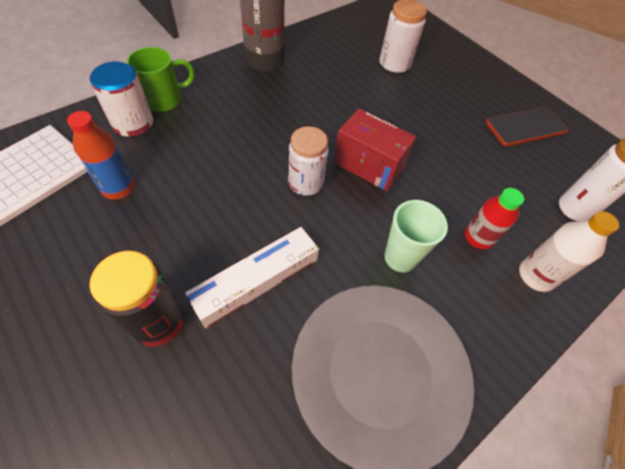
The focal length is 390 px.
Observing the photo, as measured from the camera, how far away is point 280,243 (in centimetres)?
58.4

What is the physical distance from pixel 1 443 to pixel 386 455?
1.497 feet

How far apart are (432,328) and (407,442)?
0.501 feet

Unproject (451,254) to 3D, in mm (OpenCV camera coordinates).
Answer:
(228, 33, 639)

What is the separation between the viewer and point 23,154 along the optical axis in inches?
26.17

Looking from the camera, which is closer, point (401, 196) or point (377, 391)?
point (377, 391)

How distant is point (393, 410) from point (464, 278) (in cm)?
23.7

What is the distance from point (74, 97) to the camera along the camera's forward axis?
2031mm

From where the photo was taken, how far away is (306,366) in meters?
0.517

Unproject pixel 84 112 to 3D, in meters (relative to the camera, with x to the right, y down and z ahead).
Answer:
(-0.318, -0.170, 0.545)

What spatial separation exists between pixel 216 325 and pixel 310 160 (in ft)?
0.924

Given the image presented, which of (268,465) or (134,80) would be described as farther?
(134,80)

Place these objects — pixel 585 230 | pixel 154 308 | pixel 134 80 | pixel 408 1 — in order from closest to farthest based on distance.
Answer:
pixel 154 308 → pixel 585 230 → pixel 134 80 → pixel 408 1

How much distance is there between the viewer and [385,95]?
0.837m

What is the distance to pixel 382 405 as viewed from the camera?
1.663ft

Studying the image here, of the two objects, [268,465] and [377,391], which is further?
[377,391]

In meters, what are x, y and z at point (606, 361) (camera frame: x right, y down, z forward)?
(1.121, 0.482, 1.487)

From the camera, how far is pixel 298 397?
1.617 feet

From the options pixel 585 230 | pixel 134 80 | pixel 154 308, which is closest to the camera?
pixel 154 308

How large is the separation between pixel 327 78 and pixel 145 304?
2.077 ft

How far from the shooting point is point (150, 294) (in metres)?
0.429

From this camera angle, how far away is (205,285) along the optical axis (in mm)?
540

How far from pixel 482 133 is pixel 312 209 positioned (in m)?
0.405
